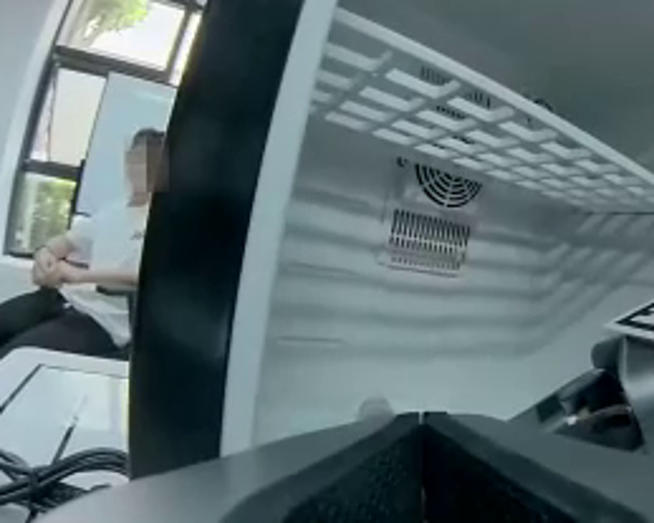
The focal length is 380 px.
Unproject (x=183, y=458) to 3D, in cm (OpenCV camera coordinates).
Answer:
(-3.8, 4.9, 9.2)

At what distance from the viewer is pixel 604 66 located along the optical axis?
0.290 m

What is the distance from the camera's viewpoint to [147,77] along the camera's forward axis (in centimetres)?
284.5

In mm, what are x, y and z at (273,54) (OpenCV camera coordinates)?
(-14, -50, 86)

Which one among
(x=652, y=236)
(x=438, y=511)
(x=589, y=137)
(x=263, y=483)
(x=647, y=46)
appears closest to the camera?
(x=263, y=483)

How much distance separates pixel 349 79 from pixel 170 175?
12.9 centimetres

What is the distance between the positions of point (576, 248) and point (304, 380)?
1.078 feet

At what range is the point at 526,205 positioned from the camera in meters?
0.382

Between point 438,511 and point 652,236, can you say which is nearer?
point 438,511

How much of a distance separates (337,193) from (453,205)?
0.387 feet

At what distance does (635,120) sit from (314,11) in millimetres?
407

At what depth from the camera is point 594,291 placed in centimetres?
34.9

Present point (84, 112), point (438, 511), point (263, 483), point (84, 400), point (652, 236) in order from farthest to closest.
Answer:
point (84, 112), point (84, 400), point (652, 236), point (438, 511), point (263, 483)

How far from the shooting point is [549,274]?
1.326ft

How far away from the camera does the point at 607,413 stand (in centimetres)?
17.1

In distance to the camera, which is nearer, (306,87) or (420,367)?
(306,87)

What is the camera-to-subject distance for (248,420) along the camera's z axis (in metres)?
0.097

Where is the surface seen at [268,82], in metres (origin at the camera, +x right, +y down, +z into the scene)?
(-0.015, -0.043, 0.087)

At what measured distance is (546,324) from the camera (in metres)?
0.403

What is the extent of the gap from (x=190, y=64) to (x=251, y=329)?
0.212 ft

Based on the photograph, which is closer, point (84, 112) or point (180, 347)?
point (180, 347)

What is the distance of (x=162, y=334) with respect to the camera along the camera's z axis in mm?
89

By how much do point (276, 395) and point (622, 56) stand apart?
45.1 centimetres
